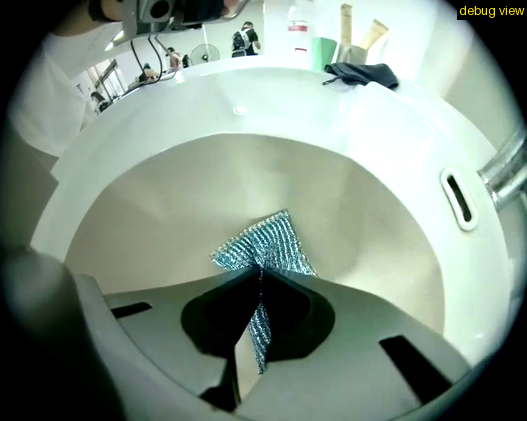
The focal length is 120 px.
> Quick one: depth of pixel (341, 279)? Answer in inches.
4.0 in
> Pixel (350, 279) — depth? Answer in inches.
3.8 in
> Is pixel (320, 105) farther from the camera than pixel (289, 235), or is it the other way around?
pixel (320, 105)
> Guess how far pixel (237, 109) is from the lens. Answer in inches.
9.4 in
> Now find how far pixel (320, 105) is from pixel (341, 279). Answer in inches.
12.4 in
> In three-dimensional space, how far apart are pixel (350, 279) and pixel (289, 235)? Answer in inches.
3.0 in
